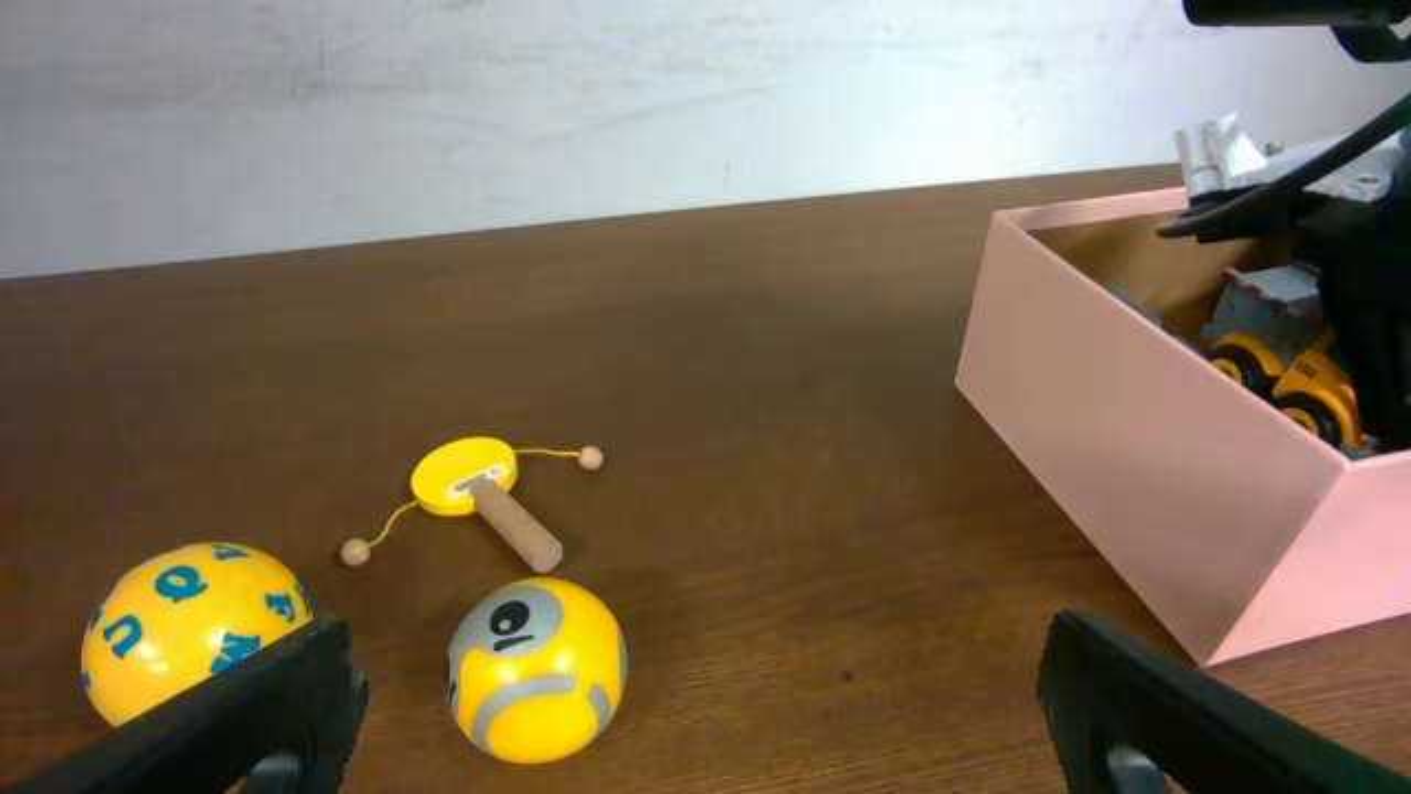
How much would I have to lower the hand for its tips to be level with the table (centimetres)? 16
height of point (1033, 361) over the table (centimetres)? 5
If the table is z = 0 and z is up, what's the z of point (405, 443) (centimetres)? 0
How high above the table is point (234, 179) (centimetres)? 6
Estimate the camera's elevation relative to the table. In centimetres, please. 24
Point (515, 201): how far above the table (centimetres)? 2
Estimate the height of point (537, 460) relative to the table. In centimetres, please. 0
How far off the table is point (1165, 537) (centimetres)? 3
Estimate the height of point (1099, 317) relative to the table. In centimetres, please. 9
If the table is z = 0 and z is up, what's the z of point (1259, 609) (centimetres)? 3
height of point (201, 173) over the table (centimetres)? 7
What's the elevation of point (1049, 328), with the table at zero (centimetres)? 7
